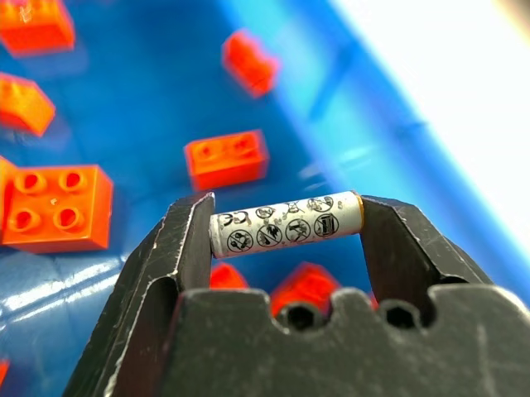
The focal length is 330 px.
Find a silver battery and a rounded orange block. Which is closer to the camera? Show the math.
Silver battery: pixel (277, 227), depth: about 10.1 cm
Rounded orange block: pixel (60, 210), depth: about 12.3 cm
Depths: 10.1 < 12.3
Closer to the camera: silver battery
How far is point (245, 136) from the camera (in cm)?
14.8
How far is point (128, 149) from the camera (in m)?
0.155
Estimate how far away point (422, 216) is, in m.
0.078
